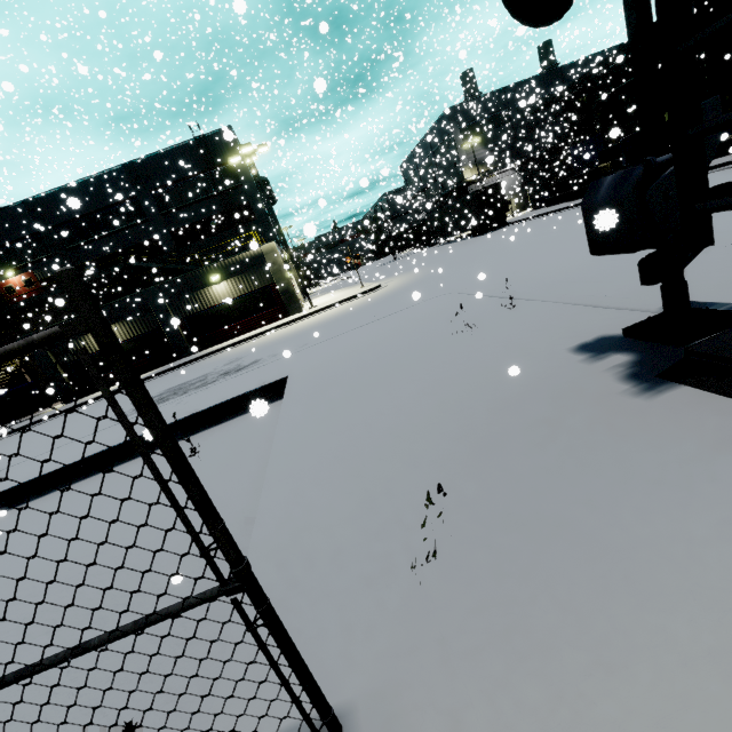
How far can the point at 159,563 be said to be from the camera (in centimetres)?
417

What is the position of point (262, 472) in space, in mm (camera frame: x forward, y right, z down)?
(5332, -1508, 1558)

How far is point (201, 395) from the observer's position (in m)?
10.1

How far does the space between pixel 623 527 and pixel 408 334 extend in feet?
20.1

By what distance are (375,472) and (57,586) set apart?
14.2 feet

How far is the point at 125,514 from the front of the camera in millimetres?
5738

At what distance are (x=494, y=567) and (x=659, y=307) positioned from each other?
4136 mm

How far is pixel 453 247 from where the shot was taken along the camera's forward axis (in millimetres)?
34281

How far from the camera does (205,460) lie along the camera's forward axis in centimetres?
668

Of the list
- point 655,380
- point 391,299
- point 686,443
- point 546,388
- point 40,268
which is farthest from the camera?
point 40,268

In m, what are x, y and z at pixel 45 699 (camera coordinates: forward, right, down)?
(2.53, -2.22, 2.31)

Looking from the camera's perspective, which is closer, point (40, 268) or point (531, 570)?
point (531, 570)

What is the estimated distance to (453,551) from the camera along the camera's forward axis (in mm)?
2262

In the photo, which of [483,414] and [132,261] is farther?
[132,261]

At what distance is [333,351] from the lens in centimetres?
912

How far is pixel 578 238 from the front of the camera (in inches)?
526

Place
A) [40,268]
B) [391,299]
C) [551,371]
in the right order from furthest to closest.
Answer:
[40,268] → [391,299] → [551,371]

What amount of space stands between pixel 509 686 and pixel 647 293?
6338 millimetres

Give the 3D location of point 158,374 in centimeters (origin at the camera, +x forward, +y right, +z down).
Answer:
(2167, -1229, 51)

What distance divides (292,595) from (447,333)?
534 cm

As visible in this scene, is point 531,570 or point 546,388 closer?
point 531,570

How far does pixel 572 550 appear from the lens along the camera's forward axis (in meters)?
1.98

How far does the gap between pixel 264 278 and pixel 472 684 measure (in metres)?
25.1
